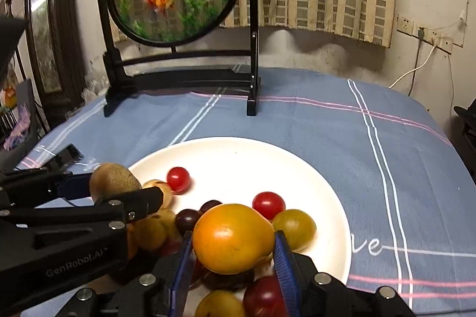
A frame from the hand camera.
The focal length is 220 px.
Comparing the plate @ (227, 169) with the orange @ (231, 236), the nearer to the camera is the orange.
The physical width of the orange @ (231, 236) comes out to 4 cm.
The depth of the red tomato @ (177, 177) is 24 cm.
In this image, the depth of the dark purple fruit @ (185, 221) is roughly 18 cm.
